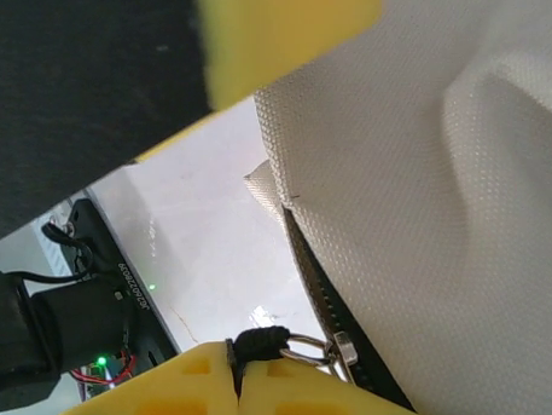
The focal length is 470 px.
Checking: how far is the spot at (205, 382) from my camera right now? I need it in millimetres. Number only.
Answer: 74
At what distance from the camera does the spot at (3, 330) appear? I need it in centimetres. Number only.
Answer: 27.5
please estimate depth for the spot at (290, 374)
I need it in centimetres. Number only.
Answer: 7.9
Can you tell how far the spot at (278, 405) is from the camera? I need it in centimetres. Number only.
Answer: 7.0
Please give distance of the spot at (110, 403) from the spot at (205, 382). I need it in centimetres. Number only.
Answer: 1.5
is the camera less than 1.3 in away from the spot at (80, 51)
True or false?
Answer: False.
